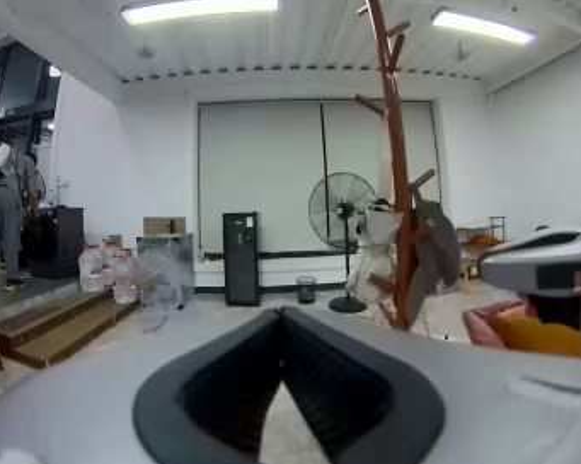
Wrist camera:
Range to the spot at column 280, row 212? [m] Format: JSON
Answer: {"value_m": 3.29}
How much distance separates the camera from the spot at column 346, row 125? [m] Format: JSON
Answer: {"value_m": 3.24}
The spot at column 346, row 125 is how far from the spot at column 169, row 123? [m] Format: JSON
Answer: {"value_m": 2.38}
